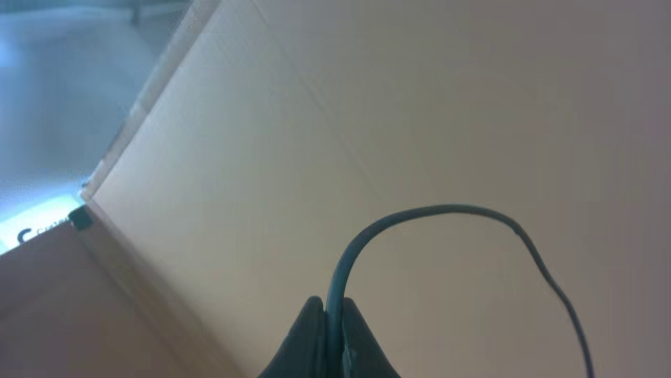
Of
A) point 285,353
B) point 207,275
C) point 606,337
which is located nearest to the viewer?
point 285,353

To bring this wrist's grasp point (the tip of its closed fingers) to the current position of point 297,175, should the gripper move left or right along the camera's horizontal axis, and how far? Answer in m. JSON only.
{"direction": "left", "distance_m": 0.053}

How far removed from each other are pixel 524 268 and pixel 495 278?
40 mm

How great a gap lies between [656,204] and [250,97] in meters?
0.496

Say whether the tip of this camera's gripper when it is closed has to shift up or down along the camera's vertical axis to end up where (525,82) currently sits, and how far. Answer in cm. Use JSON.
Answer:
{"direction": "up", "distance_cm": 14.1}

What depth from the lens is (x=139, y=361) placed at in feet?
2.641

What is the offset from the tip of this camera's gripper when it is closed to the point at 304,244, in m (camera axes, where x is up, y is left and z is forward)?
(-0.058, 0.046, 0.473)

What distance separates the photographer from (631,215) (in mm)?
343

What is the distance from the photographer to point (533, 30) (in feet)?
1.058

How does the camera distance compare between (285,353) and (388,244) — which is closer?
(285,353)

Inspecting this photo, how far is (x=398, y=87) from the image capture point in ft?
1.330

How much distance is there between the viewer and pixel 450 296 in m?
0.492

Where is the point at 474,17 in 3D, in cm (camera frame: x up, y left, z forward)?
(17.4, -14.5, 34.4)

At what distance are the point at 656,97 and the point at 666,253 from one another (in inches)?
6.53

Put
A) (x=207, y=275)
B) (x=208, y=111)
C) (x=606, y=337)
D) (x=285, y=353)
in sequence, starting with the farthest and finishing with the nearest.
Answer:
1. (x=207, y=275)
2. (x=208, y=111)
3. (x=606, y=337)
4. (x=285, y=353)

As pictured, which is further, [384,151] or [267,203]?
[267,203]

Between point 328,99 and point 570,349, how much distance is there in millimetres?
458

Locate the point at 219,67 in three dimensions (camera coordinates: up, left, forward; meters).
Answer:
(0.180, 0.168, 0.506)

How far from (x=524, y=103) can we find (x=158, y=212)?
67.1 cm

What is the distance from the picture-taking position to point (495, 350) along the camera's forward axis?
1.627 feet

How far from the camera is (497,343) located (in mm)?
490

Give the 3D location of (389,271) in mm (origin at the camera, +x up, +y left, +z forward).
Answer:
(-127, -87, 518)

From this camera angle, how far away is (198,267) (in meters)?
0.716

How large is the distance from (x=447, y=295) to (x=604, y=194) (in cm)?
23.8

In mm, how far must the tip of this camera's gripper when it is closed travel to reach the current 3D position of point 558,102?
344

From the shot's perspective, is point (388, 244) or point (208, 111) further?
point (208, 111)

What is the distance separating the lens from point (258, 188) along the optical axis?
56.3 cm
